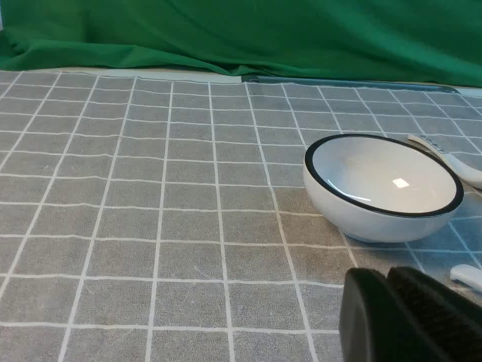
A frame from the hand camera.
Not the length, the width: how wide is the bowl near (385, 191)? Reply in plain English.

The bowl near (385, 191) has a width of 0.111m.

